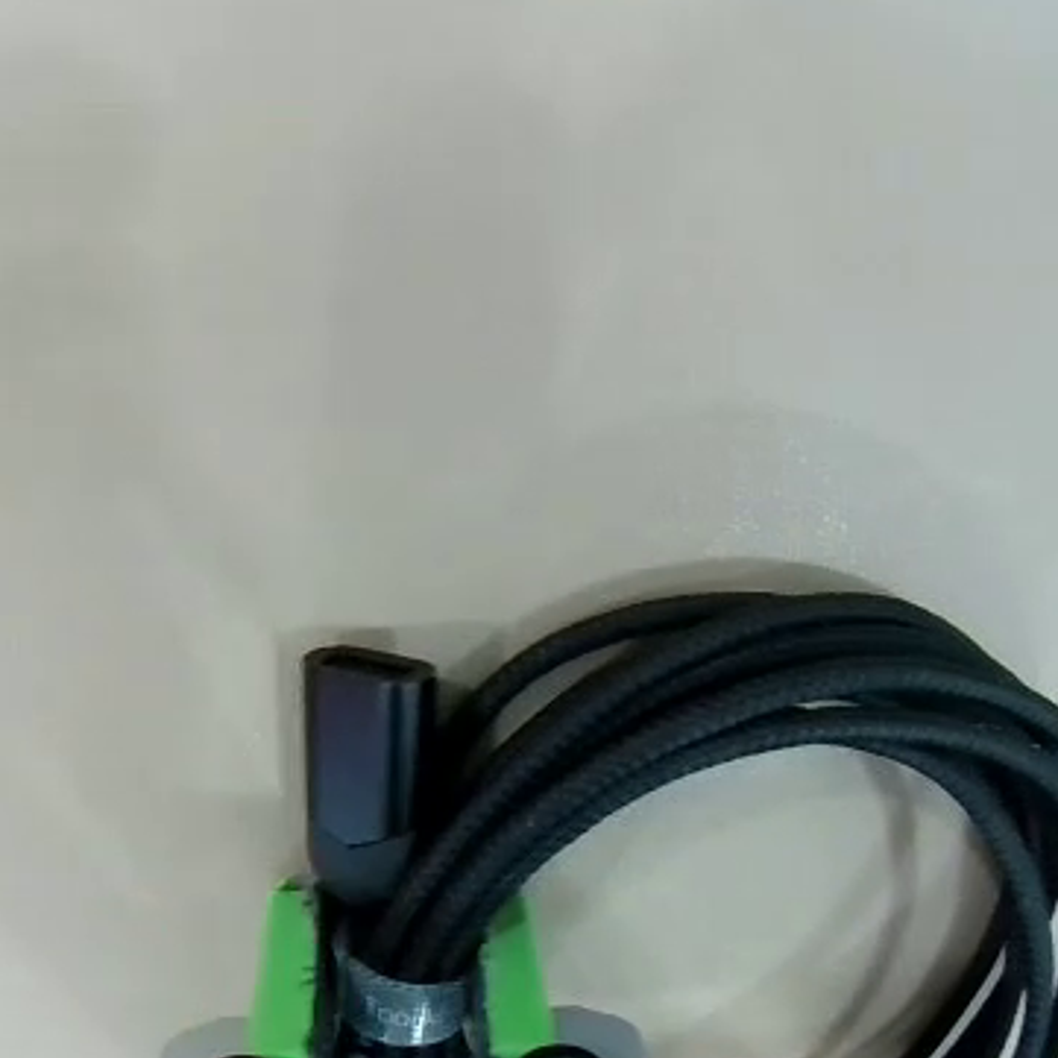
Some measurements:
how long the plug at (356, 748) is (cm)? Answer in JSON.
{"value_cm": 3.2}
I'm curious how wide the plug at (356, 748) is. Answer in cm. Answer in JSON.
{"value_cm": 1.4}
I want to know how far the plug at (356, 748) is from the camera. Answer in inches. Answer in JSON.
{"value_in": 5.0}
